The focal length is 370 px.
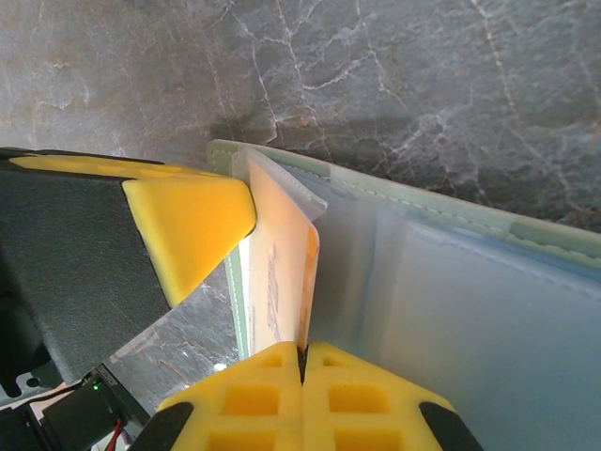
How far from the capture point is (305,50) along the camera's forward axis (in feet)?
0.304

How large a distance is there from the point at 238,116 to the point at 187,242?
4.6cm

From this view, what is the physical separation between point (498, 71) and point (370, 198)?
36mm

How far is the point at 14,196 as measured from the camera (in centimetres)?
8.0

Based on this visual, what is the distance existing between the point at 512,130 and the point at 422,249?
0.030 meters

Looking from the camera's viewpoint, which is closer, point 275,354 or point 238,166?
point 275,354

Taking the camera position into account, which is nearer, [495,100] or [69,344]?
[495,100]

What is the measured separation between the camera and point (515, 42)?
2.50 inches

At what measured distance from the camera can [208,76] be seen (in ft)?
0.399

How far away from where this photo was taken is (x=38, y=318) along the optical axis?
88 mm

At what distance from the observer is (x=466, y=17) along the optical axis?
0.067 meters

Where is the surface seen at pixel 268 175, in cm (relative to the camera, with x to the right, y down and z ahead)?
(-1.1, -1.4, 10.9)

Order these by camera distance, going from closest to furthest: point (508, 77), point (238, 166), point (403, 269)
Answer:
1. point (508, 77)
2. point (403, 269)
3. point (238, 166)

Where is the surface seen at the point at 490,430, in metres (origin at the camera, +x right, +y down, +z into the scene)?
(0.044, 0.049, 0.086)

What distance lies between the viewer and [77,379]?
0.095m

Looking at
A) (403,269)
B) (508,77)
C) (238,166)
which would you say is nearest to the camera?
(508,77)

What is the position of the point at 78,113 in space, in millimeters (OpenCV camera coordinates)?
(-131, -63, 210)

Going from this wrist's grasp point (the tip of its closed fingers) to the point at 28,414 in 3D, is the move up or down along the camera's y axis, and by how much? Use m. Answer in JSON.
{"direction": "down", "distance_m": 0.157}

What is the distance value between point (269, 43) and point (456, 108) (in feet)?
0.178

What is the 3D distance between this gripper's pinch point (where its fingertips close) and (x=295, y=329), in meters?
0.010

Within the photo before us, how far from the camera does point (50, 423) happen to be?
36.9cm

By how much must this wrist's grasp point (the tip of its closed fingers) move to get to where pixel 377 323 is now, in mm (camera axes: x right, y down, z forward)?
(18, -9, 1)

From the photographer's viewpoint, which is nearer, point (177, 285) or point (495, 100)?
point (495, 100)

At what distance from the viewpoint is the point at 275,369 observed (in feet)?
0.247

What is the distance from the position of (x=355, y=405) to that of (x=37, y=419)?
441 millimetres

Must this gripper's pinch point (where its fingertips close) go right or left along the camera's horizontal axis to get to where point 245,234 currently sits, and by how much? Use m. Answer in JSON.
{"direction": "left", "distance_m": 0.019}

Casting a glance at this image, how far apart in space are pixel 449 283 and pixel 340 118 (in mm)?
47
